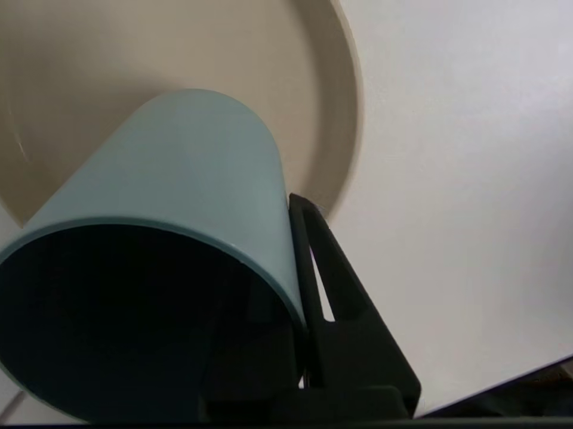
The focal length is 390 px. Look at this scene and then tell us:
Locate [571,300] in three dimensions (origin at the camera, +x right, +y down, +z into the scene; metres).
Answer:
(0.187, 0.057, 0.273)

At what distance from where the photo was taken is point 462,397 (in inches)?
12.47

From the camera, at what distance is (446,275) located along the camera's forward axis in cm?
26.1

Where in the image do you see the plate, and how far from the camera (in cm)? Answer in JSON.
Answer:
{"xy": [110, 54], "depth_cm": 20.6}

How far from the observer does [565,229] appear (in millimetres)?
250

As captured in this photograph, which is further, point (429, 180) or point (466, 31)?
point (429, 180)

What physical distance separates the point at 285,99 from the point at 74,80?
124 millimetres

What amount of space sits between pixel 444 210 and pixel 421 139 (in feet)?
0.156

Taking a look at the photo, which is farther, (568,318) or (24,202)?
(568,318)

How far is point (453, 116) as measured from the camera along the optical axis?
0.724ft

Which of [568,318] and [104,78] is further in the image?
[568,318]

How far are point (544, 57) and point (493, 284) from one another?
0.451 feet

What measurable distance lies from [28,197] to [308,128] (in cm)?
17.6

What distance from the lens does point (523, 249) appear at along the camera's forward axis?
9.94 inches

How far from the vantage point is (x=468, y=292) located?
0.266 m

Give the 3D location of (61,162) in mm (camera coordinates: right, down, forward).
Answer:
(-144, -33, 232)

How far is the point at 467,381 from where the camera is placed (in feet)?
1.008

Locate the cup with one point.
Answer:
[181,173]

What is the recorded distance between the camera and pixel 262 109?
218mm
